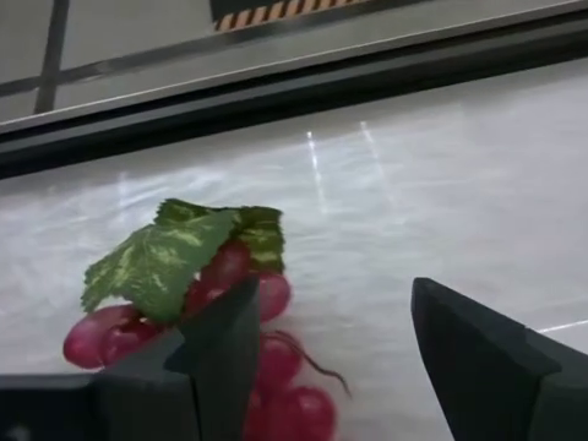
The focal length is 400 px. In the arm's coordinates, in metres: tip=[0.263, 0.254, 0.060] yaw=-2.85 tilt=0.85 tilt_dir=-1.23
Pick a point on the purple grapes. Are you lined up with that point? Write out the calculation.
Purple grapes: at (277, 363)
Spot straight below the gripper: (335, 335)
Error right in the image ≈ -0.018 m
Error up in the image ≈ -0.015 m
Image right, in the arm's axes = (cos(yaw), sin(yaw)) = (cos(-2.85), sin(-2.85)) = (-0.958, -0.287)
Image up, in the arm's axes = (-sin(yaw), cos(yaw)) = (0.287, -0.958)
Move = error right × image right + error up × image up = -0.018 × (-0.958, -0.287) + (-0.015) × (0.287, -0.958) = (0.013, 0.020) m
New position = tip + move = (0.263, 0.254) + (0.013, 0.020) = (0.276, 0.274) m
Distance to move = √(0.013² + 0.020²) = 0.024 m
Lined up (within 0.02 m)? 0.024 ≥ 0.02, so no
